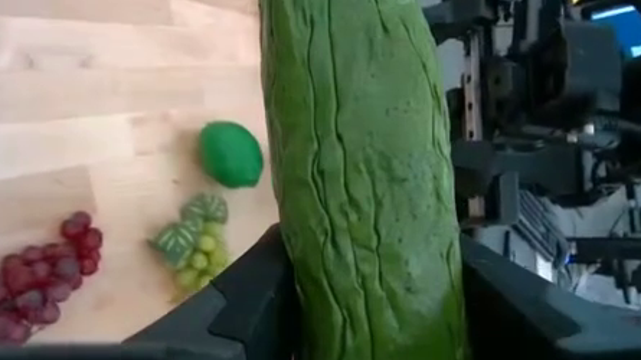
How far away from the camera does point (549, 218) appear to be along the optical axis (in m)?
1.325

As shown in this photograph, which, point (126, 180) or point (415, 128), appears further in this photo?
point (126, 180)

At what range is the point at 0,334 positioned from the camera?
14.16 inches

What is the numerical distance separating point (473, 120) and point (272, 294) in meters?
0.268

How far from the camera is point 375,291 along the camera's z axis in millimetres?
77

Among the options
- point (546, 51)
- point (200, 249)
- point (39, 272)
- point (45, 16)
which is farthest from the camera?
point (200, 249)

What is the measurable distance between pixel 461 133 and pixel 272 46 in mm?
251

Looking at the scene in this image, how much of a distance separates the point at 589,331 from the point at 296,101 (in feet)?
0.186

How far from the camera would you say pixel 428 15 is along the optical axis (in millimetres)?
305

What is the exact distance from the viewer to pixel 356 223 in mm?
80

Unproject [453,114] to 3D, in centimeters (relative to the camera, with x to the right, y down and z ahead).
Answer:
(9.3, -4.6, 32.7)

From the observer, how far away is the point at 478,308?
0.256ft

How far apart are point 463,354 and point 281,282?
0.108ft

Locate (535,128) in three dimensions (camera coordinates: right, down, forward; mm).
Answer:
(140, -34, 303)

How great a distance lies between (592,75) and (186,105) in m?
0.419

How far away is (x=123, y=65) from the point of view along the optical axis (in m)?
0.482

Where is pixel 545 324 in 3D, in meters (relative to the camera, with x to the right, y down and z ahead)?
(0.029, 0.019, 0.061)

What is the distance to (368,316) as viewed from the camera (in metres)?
0.077

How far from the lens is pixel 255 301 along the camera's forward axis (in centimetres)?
6.8

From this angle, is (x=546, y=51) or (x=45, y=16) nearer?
(x=546, y=51)

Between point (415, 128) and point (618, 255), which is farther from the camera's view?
point (618, 255)

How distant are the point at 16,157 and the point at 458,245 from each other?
43.3cm

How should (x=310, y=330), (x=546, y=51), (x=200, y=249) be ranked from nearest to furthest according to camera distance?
(x=310, y=330), (x=546, y=51), (x=200, y=249)
